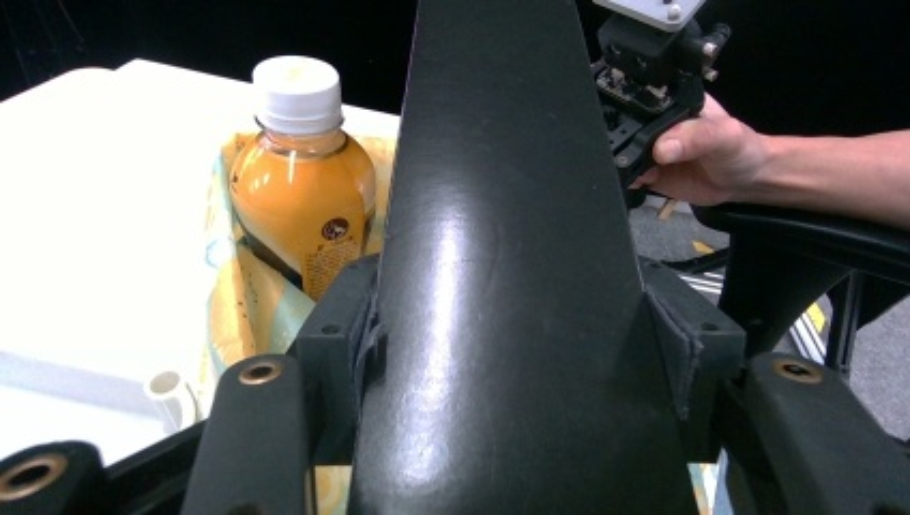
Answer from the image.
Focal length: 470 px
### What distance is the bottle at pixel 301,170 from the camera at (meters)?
approximately 0.177 meters

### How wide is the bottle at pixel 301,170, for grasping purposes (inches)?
approximately 2.2 inches

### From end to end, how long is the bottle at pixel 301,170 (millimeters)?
approximately 84 millimeters

